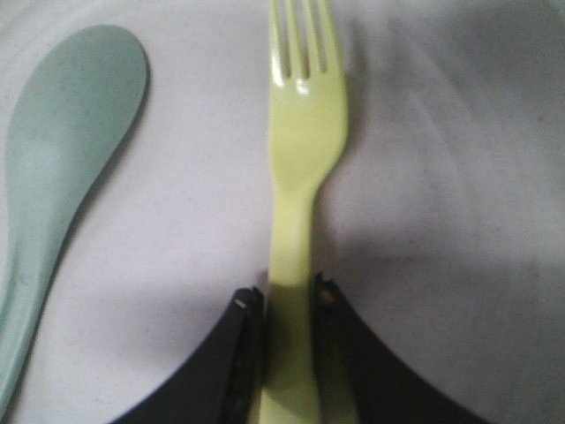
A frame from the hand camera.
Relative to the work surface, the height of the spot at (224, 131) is 0.0 cm.
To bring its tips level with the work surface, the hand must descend 1.9 cm.
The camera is 13.4 cm above the work surface.
